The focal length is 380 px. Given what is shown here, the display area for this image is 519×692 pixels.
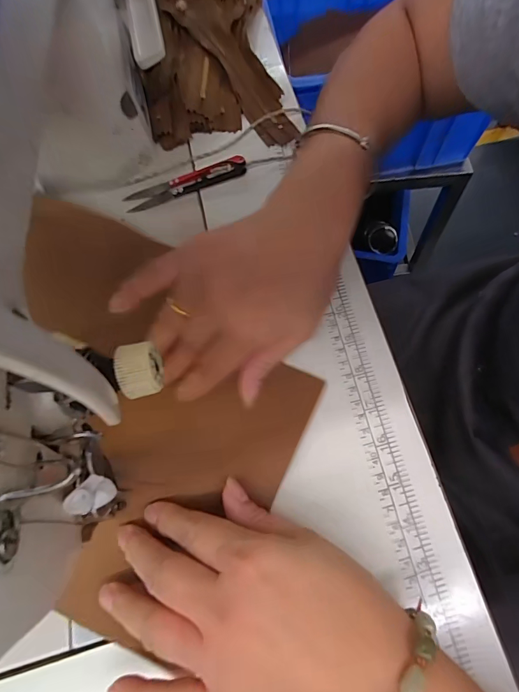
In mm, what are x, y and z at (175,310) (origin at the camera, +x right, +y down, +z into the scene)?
(-47, -21, 239)

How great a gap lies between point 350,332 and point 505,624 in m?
0.291

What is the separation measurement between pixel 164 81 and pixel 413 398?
16.30 inches

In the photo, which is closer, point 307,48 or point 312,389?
point 312,389

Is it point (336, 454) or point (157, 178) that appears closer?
point (336, 454)

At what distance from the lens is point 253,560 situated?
182 mm

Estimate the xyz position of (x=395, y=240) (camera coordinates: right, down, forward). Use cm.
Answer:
(29.2, -22.3, 76.8)

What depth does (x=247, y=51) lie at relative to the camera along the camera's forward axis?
1.241 feet

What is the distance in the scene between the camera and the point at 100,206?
34.5 centimetres

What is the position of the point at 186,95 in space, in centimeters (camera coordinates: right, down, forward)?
(-6.1, -22.3, 35.2)

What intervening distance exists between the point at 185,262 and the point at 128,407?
126 millimetres

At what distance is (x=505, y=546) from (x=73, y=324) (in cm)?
42.0

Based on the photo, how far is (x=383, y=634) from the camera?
0.553ft

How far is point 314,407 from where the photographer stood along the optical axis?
26.3cm

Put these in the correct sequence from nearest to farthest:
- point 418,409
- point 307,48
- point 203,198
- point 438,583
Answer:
point 438,583
point 203,198
point 418,409
point 307,48

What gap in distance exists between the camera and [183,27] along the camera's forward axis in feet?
1.275

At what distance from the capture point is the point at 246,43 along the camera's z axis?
0.383 metres

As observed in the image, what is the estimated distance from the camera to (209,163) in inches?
13.80

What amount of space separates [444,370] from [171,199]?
346 millimetres

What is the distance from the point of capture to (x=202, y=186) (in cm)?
34.0

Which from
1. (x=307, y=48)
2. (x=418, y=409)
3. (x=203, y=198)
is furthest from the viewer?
(x=307, y=48)

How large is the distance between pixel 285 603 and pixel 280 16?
1.001 metres
